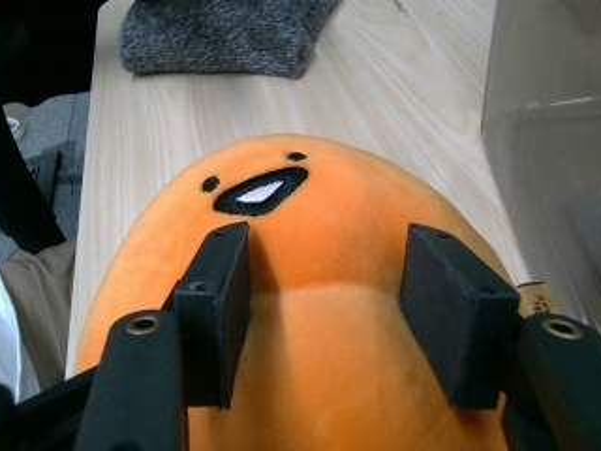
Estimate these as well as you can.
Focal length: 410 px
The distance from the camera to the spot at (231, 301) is 7.7 cm.
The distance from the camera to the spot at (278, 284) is 9.9 cm.
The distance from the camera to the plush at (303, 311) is 9.5 cm.
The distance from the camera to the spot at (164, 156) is 26.8 cm.
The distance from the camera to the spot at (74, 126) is 149.3 cm.
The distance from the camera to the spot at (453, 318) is 7.7 cm.
